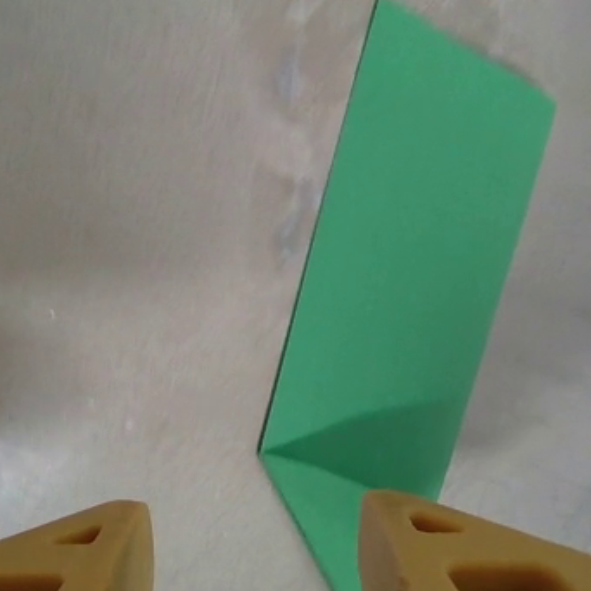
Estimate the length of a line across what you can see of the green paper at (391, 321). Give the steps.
Physical size ≈ 14.3 cm
Endpoints: (322, 571), (467, 48)
Size in pixels = √((467 - 322)² + (571 - 48)²) = 543 px
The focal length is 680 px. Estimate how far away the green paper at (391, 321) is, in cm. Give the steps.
Depth = focal length · physical size / size in pixels = 680 · 14.3 / 543 = 17.9 cm
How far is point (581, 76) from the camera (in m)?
0.220
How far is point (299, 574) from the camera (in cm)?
18.0
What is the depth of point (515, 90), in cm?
18.9
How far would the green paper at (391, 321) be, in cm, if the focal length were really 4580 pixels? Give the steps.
Depth = focal length · physical size / size in pixels = 4580 · 14.3 / 543 = 120.6 cm
